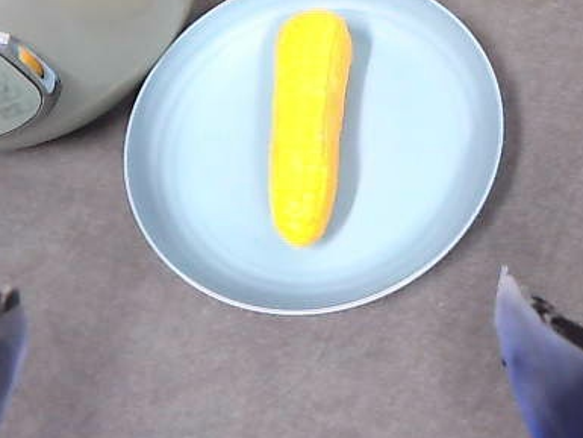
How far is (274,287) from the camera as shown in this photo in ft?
1.12

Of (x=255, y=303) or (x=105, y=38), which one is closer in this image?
(x=255, y=303)

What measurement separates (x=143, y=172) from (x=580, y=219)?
224mm

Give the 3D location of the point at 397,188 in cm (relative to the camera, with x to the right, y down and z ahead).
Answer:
(5.4, -1.6, 35.2)

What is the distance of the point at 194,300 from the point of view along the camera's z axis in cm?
35.6

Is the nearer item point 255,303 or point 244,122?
point 255,303

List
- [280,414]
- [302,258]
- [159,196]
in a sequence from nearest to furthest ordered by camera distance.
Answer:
[280,414] → [302,258] → [159,196]

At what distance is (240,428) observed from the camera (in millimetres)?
328

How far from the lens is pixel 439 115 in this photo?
0.36 meters

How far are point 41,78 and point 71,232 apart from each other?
0.303ft

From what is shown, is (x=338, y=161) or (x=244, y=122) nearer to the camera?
(x=338, y=161)

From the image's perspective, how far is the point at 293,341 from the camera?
0.34 meters

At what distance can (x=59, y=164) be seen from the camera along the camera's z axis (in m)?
0.41

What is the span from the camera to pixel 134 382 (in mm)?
346

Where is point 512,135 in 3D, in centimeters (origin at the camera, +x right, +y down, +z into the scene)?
(11.4, -4.3, 35.5)

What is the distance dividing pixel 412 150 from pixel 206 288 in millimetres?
128

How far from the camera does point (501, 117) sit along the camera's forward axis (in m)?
0.33

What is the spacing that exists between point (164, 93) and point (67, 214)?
9.0 centimetres

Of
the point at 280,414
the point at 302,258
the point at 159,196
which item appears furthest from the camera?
the point at 159,196

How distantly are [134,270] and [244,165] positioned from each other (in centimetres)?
8.3

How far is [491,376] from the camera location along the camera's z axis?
31.4 centimetres

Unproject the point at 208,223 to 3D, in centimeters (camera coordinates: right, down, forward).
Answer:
(-4.5, 0.2, 36.5)

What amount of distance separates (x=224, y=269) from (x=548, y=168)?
0.17 m
